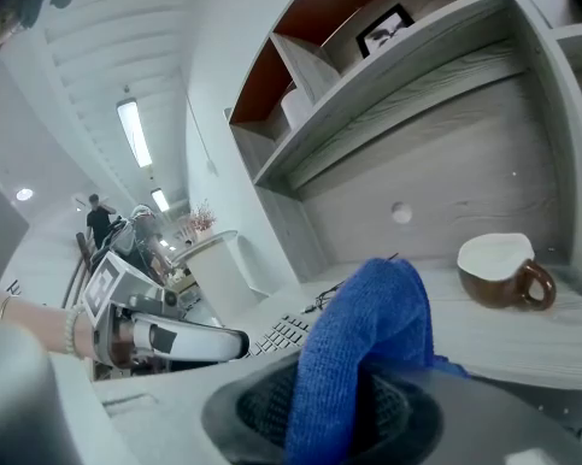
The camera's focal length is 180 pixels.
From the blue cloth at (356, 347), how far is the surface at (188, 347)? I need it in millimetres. 127
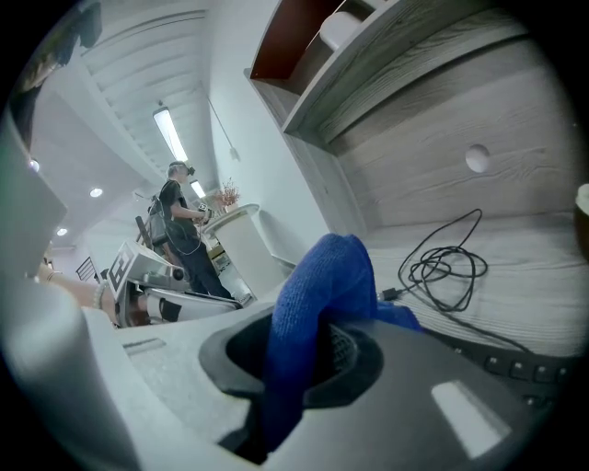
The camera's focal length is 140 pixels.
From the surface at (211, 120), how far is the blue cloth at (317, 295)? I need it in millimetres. 2268
